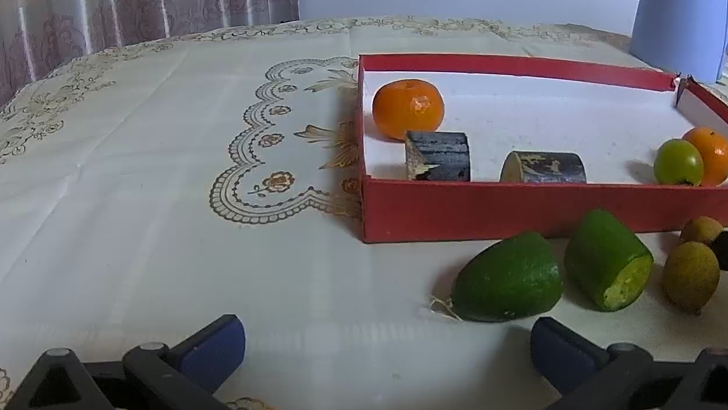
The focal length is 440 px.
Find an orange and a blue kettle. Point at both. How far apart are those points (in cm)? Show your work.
Orange: at (405, 105), depth ~ 25.3 cm
Blue kettle: at (684, 21), depth ~ 44.5 cm
Difference across the image ~ 43.6 cm
Depth difference = 44.5 - 25.3 = 19.2 cm
Distance = sqrt(difference across the image**2 + depth difference**2) = sqrt(43.6**2 + 19.2**2) = 47.6 cm
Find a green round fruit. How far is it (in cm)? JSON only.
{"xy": [677, 165], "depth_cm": 21.9}
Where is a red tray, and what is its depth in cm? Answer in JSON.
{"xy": [622, 113], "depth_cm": 32.9}
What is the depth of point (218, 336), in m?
0.119
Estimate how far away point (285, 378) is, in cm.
13.7
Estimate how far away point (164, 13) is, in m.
0.779
